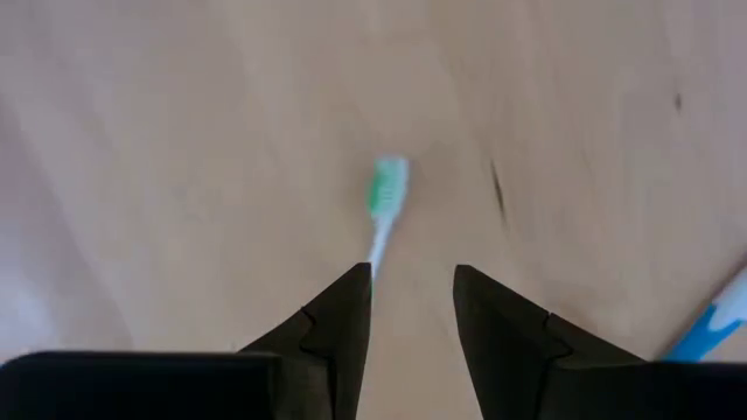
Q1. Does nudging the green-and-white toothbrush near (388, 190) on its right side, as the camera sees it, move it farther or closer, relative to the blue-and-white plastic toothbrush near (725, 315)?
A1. Farther

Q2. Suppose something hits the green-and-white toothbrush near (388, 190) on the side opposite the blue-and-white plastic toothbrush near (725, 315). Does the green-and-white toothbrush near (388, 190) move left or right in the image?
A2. Right

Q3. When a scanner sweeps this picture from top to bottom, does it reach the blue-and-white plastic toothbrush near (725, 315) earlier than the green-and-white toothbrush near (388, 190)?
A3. No

